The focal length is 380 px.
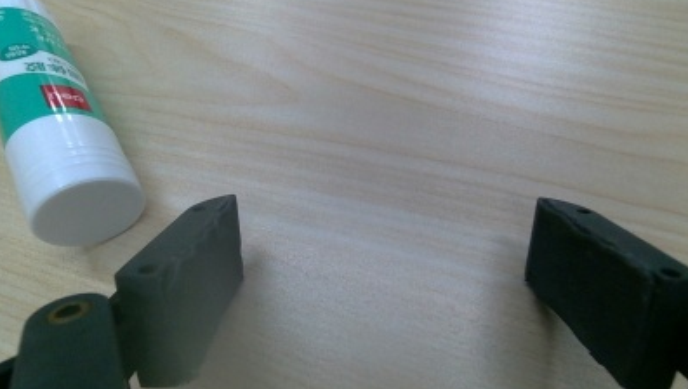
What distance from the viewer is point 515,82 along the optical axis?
0.140 meters

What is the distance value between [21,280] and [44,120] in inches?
1.76

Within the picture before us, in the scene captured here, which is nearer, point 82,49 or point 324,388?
point 324,388

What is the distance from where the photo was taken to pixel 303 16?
158mm

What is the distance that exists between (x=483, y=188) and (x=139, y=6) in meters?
0.160

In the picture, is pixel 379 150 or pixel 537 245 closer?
pixel 537 245

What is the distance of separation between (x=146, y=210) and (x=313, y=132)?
0.058 meters

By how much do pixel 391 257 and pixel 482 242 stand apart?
27 millimetres

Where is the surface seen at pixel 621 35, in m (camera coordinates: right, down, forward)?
(0.115, -0.066, 0.153)

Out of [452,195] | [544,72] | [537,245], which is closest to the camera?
[537,245]

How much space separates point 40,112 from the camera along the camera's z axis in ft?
0.328

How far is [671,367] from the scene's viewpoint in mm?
62

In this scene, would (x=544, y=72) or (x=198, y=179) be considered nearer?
(x=198, y=179)

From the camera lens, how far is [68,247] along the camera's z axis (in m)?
0.109

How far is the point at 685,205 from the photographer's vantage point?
115 mm

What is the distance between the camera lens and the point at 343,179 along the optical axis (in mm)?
120

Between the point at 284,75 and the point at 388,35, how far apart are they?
0.046m

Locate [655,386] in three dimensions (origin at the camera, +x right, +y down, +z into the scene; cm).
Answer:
(5.4, 3.3, 6.4)

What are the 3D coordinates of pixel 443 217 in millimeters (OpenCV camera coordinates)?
(30, 7, 113)

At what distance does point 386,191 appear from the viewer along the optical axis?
11.8 cm

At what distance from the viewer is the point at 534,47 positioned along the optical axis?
149 millimetres

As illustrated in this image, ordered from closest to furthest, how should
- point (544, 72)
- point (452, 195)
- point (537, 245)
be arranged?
point (537, 245) < point (452, 195) < point (544, 72)
